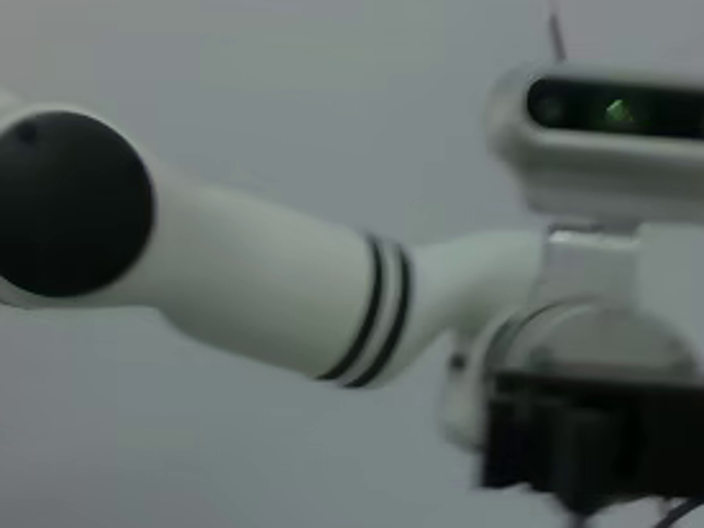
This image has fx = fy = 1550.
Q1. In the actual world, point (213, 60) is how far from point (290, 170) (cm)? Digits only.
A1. 7.4

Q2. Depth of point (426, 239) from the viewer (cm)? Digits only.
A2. 86.9

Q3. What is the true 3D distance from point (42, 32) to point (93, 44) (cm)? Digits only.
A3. 2.9

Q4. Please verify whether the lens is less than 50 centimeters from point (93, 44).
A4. no

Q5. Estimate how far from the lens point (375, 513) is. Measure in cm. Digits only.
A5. 88.1

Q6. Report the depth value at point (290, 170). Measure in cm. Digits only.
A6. 87.1

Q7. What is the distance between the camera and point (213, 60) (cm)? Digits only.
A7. 86.8

